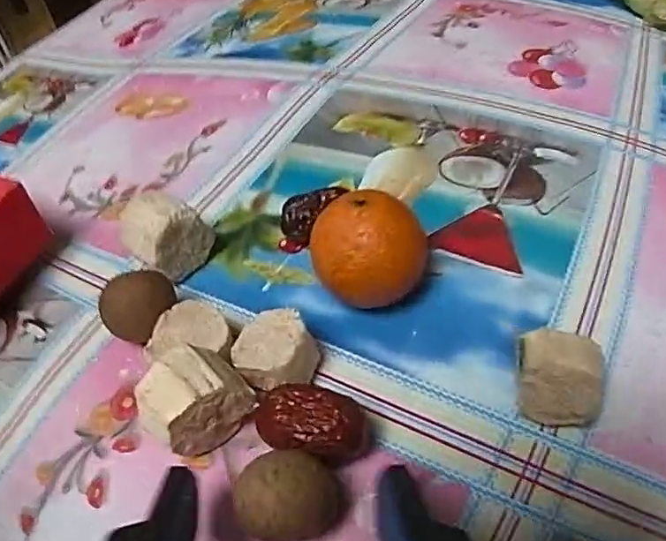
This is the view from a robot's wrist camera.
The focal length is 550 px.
Which object has the greater depth, the spot at pixel 548,510 or the spot at pixel 533,9?
Answer:
spot at pixel 533,9
Which object has the greater depth, the spot at pixel 255,496 or the spot at pixel 357,394?
Answer:
spot at pixel 357,394
Which object has the greater depth, the spot at pixel 333,101 or the spot at pixel 58,321?
Answer:
spot at pixel 333,101
How far into the scene is the spot at pixel 11,492, counting from the camera? [inches] A rough figure will do. Digits only.
Answer:
5
Distance from the spot at pixel 333,101 to the spot at pixel 58,321? [inches] A rough figure will do. Digits only.
Answer:
6
Find the real distance, not the image one, between the spot at pixel 533,9 and the spot at pixel 255,496. [inches] A rough figure will do. Digits only.
Answer:
13
